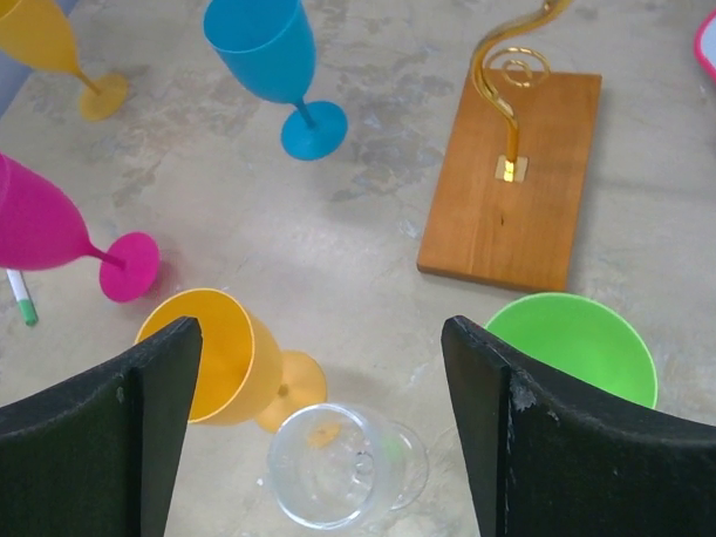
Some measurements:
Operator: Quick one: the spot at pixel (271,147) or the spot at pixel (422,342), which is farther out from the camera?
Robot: The spot at pixel (271,147).
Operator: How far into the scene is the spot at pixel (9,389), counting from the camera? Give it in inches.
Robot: 20.4 inches.
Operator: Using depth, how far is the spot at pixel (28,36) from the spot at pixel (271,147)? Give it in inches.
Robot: 10.9 inches.
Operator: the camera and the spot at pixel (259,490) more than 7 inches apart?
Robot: Yes.
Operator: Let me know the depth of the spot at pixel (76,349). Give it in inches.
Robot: 20.3 inches.
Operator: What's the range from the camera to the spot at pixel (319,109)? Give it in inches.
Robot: 21.8 inches.
